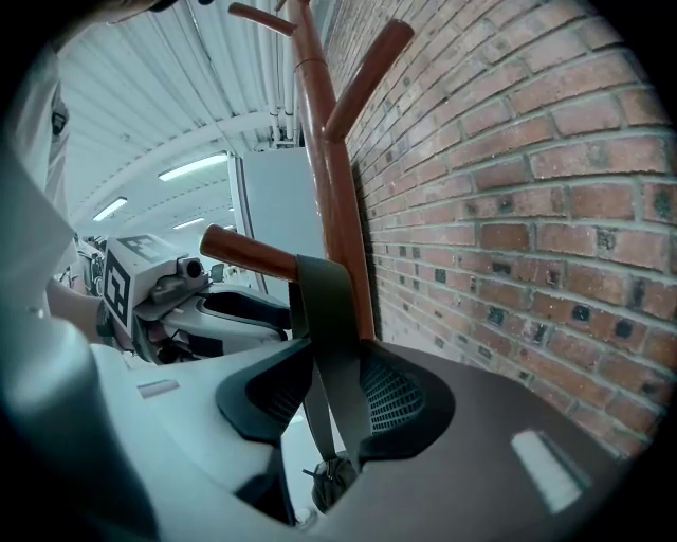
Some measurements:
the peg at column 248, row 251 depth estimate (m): 0.081
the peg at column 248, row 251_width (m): 0.016
